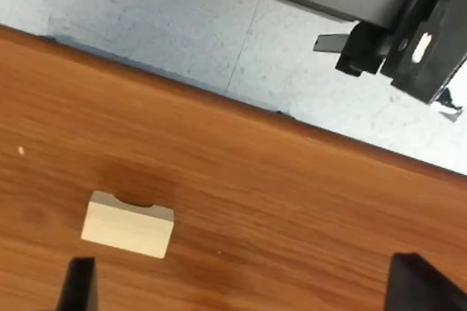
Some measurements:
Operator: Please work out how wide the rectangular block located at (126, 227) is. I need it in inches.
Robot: 1.3 inches
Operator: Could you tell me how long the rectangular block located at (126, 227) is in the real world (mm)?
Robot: 62 millimeters
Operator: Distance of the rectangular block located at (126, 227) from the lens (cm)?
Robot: 38.4 centimeters
